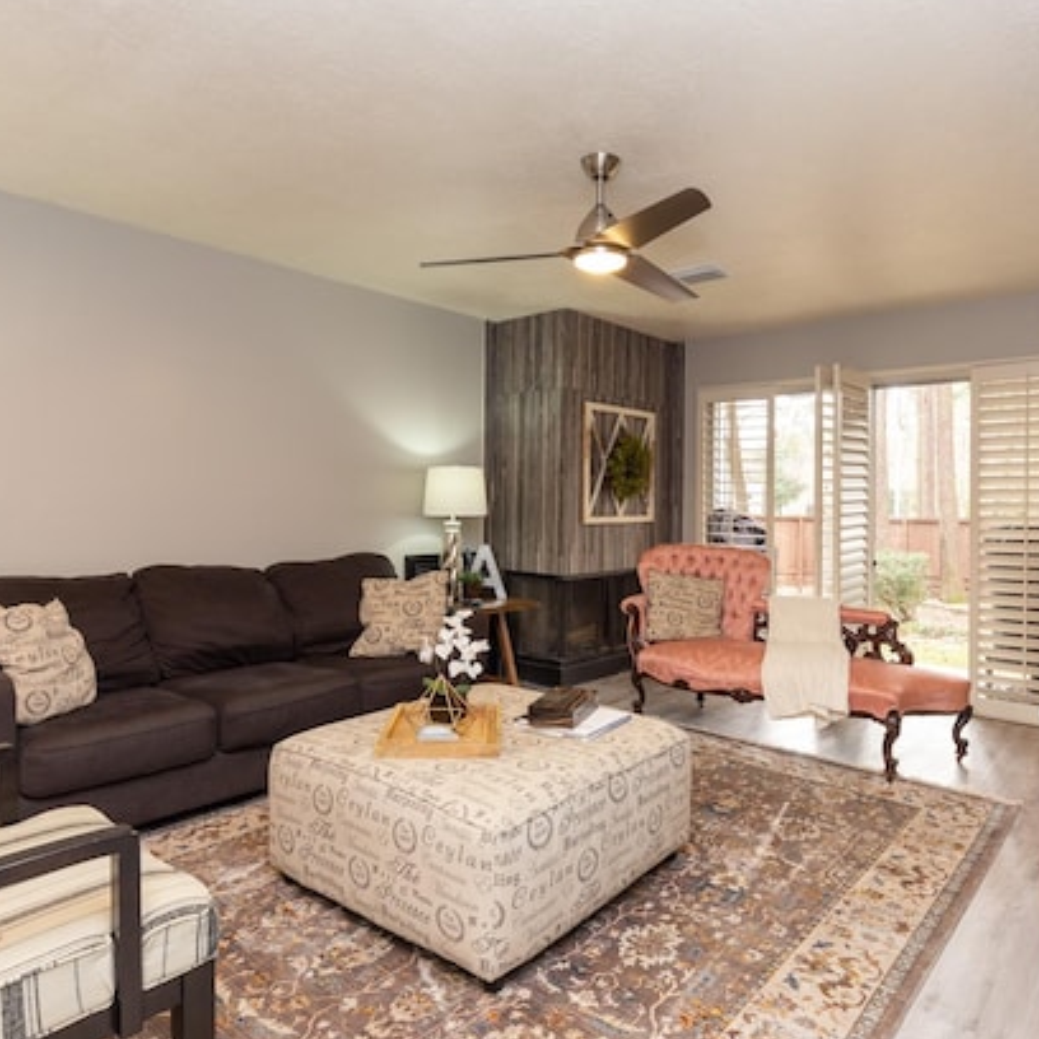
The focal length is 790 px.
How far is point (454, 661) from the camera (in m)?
2.695
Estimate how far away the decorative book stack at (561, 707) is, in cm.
279.3
